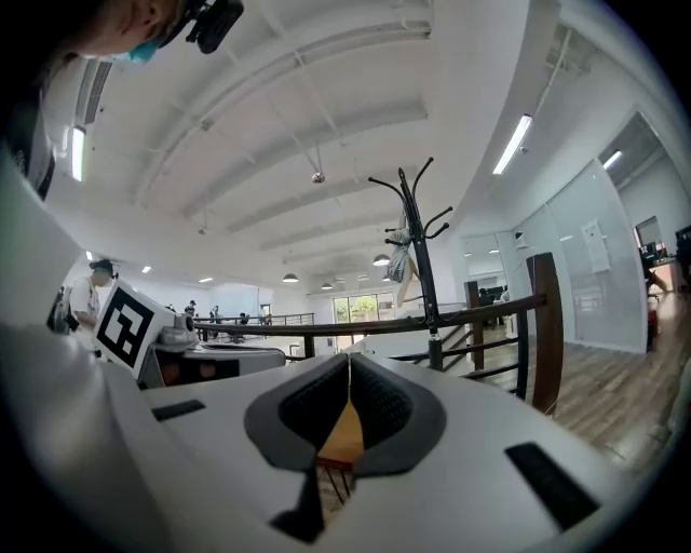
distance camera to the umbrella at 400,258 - 2.0 feet
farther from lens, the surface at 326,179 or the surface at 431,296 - The surface at 326,179
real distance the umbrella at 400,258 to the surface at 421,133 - 9.1 feet
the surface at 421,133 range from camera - 6.6 feet
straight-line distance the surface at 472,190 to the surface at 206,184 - 14.5 feet
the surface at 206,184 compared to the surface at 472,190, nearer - The surface at 472,190
